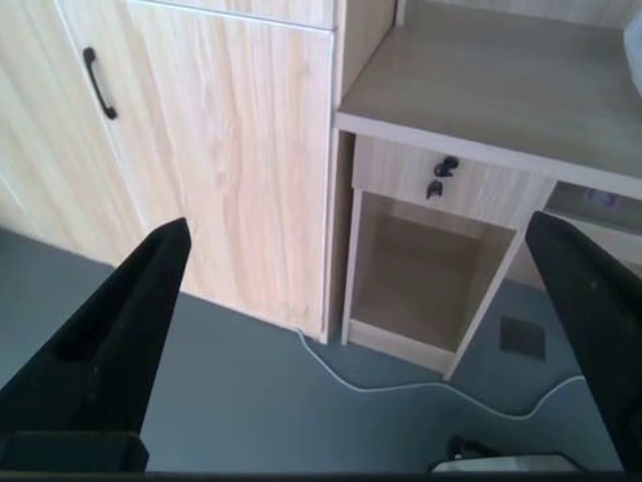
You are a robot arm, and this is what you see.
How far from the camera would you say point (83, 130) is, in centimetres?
77.5

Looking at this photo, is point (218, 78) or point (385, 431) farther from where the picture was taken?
point (385, 431)

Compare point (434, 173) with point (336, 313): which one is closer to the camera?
point (434, 173)

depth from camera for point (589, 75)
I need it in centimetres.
68.0

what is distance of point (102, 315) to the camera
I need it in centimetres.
9.2

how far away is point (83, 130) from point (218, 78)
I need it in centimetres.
32.3

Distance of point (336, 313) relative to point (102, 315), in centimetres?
91.4

